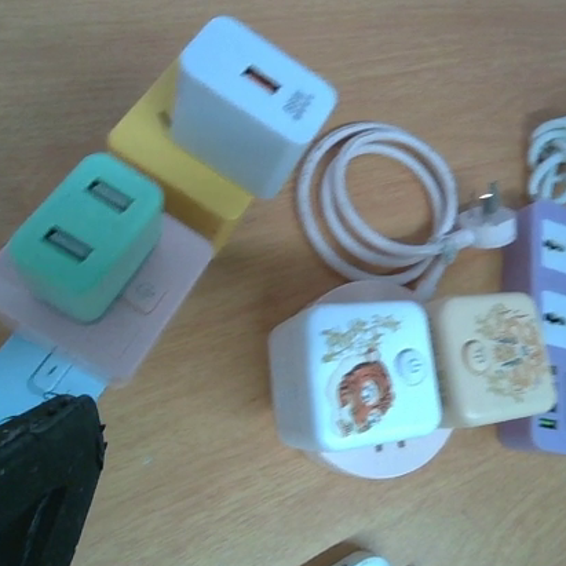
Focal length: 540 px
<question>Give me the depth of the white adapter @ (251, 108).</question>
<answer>About 17.5 cm</answer>
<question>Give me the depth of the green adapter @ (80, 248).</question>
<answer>About 14.8 cm</answer>
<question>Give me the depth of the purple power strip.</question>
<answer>About 34.4 cm</answer>
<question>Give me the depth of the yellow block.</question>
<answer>About 21.1 cm</answer>
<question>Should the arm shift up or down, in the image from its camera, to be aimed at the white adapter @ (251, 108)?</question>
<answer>Up</answer>
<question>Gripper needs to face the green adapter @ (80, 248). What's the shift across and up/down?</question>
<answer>Left 7.5 cm, up 0.5 cm</answer>
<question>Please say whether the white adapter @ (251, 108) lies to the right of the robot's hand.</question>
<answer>No</answer>
